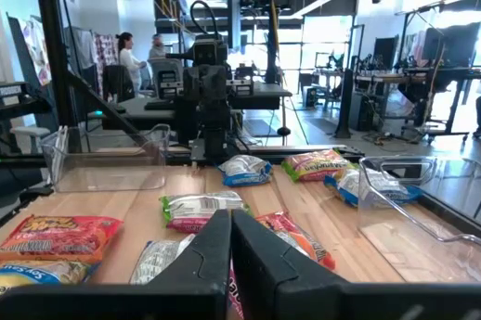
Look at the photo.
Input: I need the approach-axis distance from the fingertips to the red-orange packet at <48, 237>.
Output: That'd be 9.1 inches.
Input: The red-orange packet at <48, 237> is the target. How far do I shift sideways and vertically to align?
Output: The offset is 8.2 inches to the left and 6.3 inches down.
